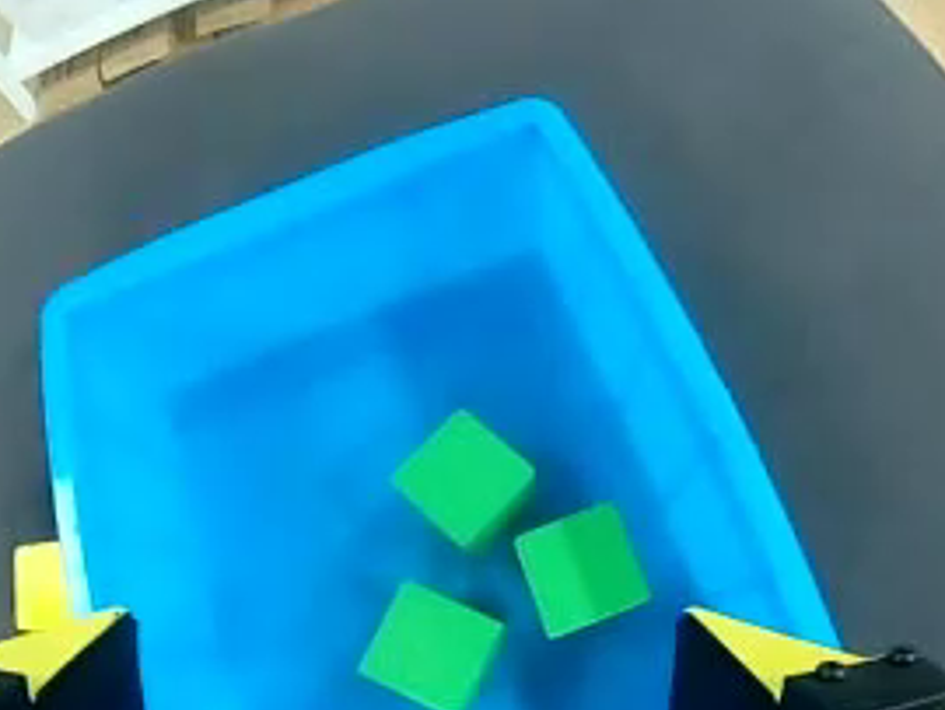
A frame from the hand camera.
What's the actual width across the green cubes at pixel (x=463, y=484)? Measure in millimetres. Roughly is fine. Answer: About 32 mm.
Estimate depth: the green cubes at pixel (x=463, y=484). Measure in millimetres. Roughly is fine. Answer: About 203 mm.
